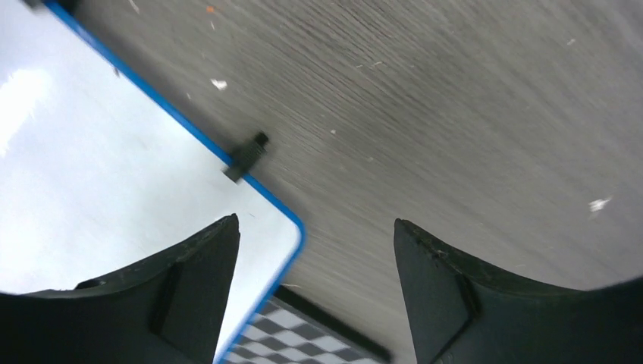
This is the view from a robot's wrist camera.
**Question:** If I'm looking through this camera, how far away is the point at (414,108)? Write numbers in words.
**Answer:** twenty-one centimetres

**Question:** How far into the scene is the point at (399,51), counting from the camera? Write numbers in words.
**Answer:** nineteen centimetres

**Question:** Give me the range from the camera to the point at (418,325). Write numbers in words.
**Answer:** eleven centimetres

**Question:** does the camera sit more than 30 centimetres from the point at (475,89)
(yes/no)
**Answer:** no

**Question:** Please compute the straight-line distance between the point at (418,325) and the point at (613,99). Write numbers in words.
**Answer:** eighteen centimetres

**Question:** Tell me the distance from the viewpoint to the point at (121,307). Write numbers in words.
**Answer:** six centimetres

**Question:** What's the camera depth reading for the point at (271,151)? Write numbers in words.
**Answer:** twenty-five centimetres

